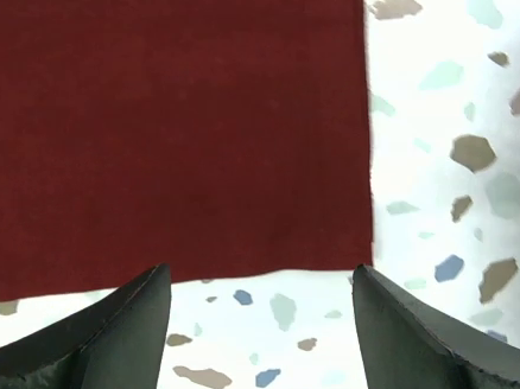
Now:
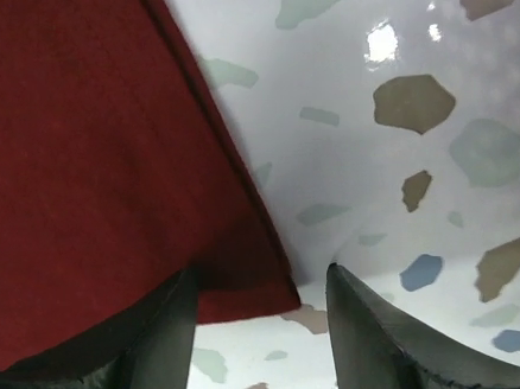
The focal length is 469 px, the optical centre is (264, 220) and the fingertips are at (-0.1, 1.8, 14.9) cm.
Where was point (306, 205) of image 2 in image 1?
[394, 200]
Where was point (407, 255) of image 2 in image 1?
[443, 253]
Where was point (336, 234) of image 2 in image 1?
[406, 225]
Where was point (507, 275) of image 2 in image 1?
[499, 285]
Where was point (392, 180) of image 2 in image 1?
[448, 197]
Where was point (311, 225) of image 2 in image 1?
[393, 215]
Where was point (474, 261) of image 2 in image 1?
[482, 268]
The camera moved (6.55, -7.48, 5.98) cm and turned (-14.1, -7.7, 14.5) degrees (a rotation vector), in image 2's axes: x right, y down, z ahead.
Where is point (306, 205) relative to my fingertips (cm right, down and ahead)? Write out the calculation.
In image 1: (394, 200)
Lens distortion: small
Without the rotation = (394, 200) rotated by (14.1, 7.7, -14.5) degrees = (448, 33)
Disparity in y = 33 - 205 = -172 px
Pixels from centre = 33 - 220 = -187 px
Depth = (focal length * move down - pixels from centre * move ahead) / disparity = (469 * (-7.48) - (-187) * 5.98) / (-172) = (-3508.12 - (-1118.26)) / (-172) = -2389.86 / (-172) = 13.9 cm
Right of the camera = (x - centre x) * depth / focal length = (306 - 264) * 13.9 / 469 = 1.2 cm
Down from the camera = (y - centre y) * depth / focal length = (205 - 220) * 13.9 / 469 = -0.4 cm
Offset = (right, down, depth) - fingertips = (1.2, -0.4, 13.9) - (-0.1, 1.8, 14.9) = (1.3, -2.2, -1.0) cm
If I closed now, would that point be between the fingertips? no
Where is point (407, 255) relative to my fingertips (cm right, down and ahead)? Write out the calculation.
In image 1: (443, 253)
Lens distortion: small
Without the rotation = (443, 253) rotated by (14.1, 7.7, -14.5) degrees = (513, 77)
Disparity in y = 77 - 255 = -178 px
Pixels from centre = 77 - 220 = -143 px
Depth = (focal length * move down - pixels from centre * move ahead) / disparity = (469 * (-7.48) - (-143) * 5.98) / (-178) = (-3508.12 - (-855.14)) / (-178) = -2652.98 / (-178) = 14.9 cm
Right of the camera = (x - centre x) * depth / focal length = (407 - 264) * 14.9 / 469 = 4.5 cm
Down from the camera = (y - centre y) * depth / focal length = (255 - 220) * 14.9 / 469 = 1.1 cm
Offset = (right, down, depth) - fingertips = (4.5, 1.1, 14.9) - (-0.1, 1.8, 14.9) = (4.6, -0.7, 0.0) cm
If I closed now, would that point be between the fingertips? maybe
